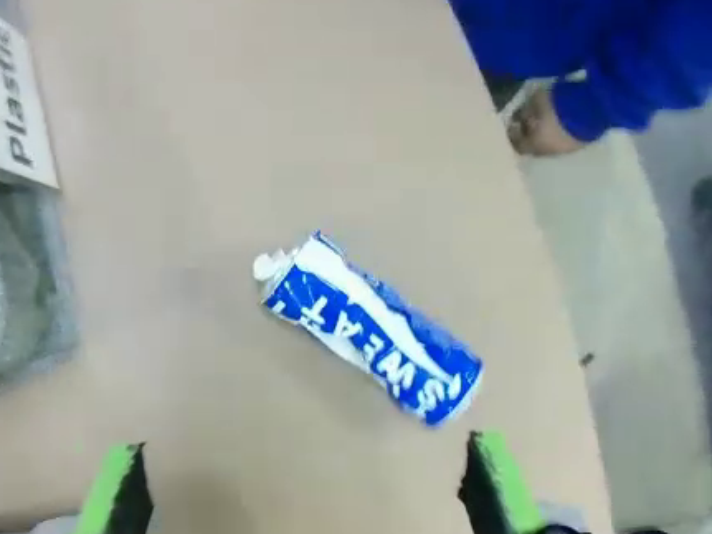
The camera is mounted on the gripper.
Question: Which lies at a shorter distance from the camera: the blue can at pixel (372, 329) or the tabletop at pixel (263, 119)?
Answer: The blue can is nearer the lens.

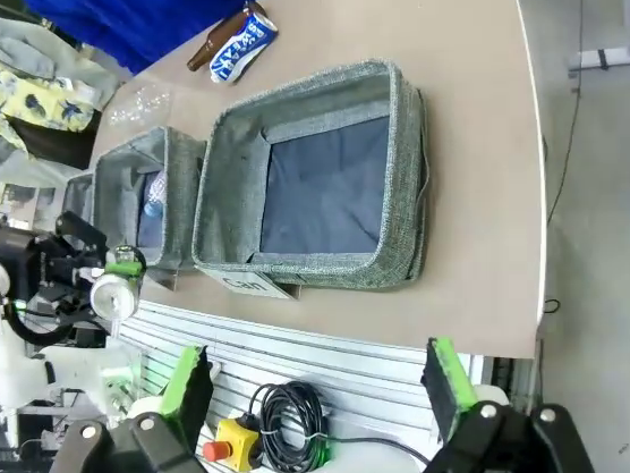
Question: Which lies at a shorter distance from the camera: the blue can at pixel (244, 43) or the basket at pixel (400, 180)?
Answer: The basket is nearer the lens.

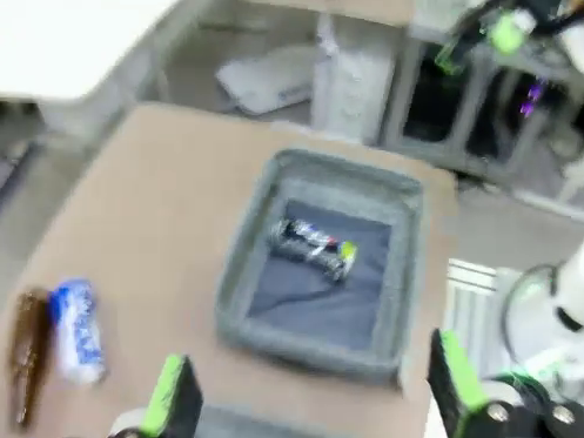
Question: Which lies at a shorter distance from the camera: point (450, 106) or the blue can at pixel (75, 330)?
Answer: The blue can at pixel (75, 330) is nearer the lens.

